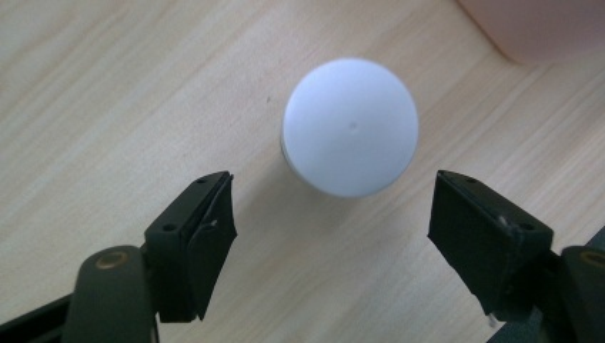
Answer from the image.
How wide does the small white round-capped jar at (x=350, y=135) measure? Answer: 0.039 m
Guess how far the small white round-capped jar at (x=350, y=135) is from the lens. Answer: 0.087 m
